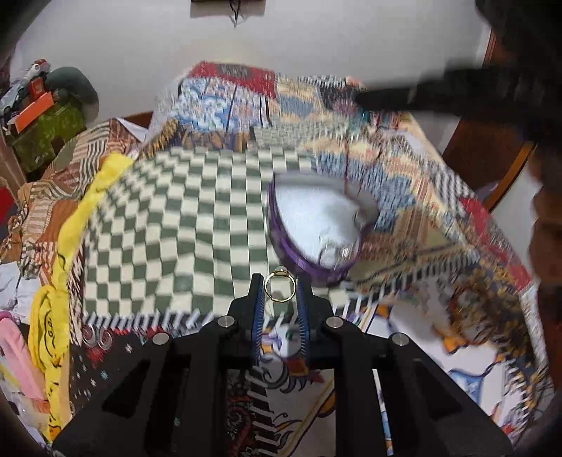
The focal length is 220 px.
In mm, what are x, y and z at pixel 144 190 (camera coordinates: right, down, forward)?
(-129, -34, 172)

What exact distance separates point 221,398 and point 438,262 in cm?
19.1

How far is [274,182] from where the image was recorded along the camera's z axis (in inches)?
7.08

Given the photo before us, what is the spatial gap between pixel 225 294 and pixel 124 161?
0.384 meters

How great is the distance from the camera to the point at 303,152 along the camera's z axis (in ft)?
0.809

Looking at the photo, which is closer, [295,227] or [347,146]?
[295,227]

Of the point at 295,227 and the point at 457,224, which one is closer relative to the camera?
the point at 295,227

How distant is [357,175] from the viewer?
24.9 cm

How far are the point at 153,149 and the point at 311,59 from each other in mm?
1269

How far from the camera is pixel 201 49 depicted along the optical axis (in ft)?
2.831

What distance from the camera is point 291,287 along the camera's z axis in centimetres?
16.2

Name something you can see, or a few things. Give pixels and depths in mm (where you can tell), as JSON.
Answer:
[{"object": "red cord", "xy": [346, 165]}, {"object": "purple heart-shaped tin", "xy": [286, 251], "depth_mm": 158}, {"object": "gold ring", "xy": [280, 297]}]

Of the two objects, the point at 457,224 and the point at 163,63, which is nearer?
the point at 457,224

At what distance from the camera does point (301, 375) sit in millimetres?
112

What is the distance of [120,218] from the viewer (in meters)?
0.158

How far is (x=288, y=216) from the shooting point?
0.175m

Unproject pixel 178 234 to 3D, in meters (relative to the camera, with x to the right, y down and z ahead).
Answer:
(-0.081, 0.006, 0.157)

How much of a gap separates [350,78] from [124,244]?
787mm
